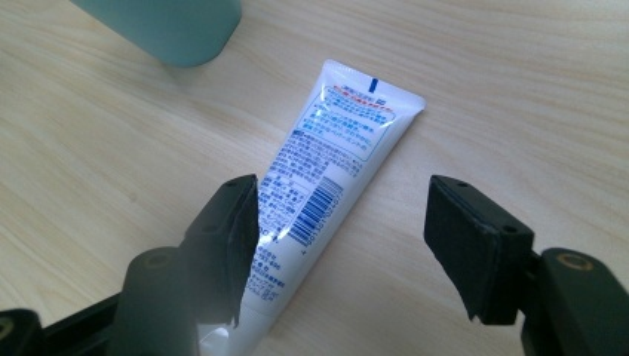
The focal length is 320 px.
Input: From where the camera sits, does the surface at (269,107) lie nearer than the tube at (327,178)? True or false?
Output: false
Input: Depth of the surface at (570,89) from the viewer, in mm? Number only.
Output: 158
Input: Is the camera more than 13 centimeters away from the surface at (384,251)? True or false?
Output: true
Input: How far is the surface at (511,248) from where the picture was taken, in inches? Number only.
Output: 2.6
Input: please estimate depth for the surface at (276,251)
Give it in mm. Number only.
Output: 138
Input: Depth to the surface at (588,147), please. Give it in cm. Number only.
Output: 15.1
